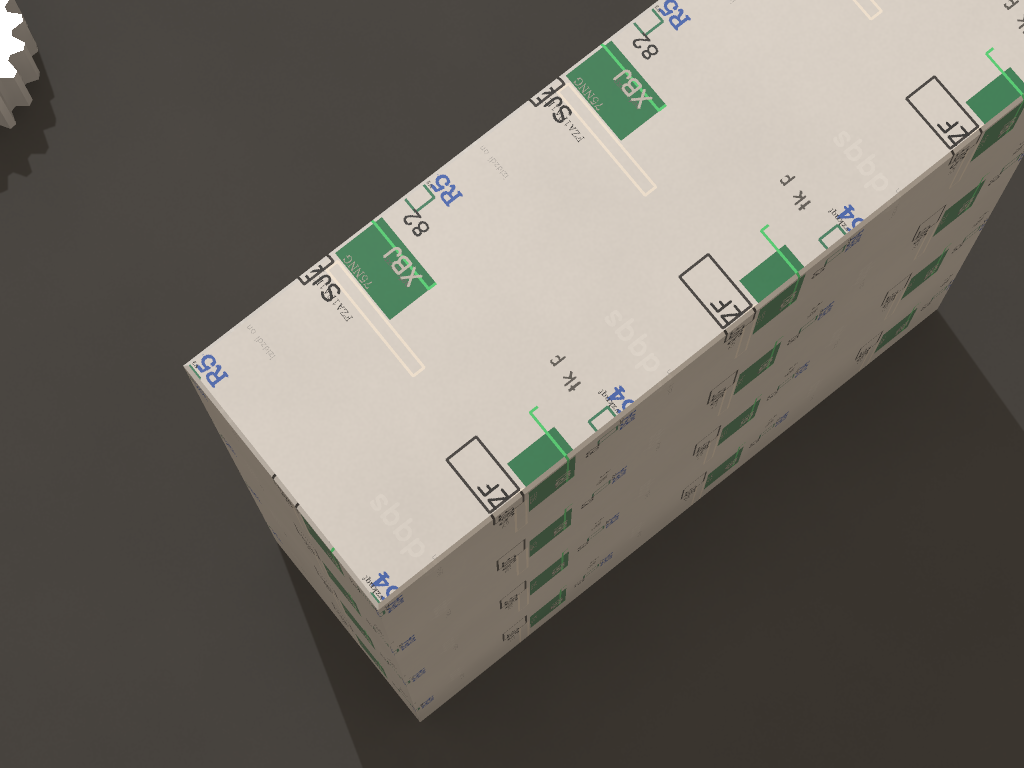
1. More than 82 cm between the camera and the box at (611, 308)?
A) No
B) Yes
A) No
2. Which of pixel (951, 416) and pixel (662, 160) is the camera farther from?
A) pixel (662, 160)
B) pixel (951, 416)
B) pixel (951, 416)
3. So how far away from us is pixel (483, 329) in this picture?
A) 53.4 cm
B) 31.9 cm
A) 53.4 cm
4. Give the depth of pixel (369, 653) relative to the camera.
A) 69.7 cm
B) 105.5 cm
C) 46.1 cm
A) 69.7 cm
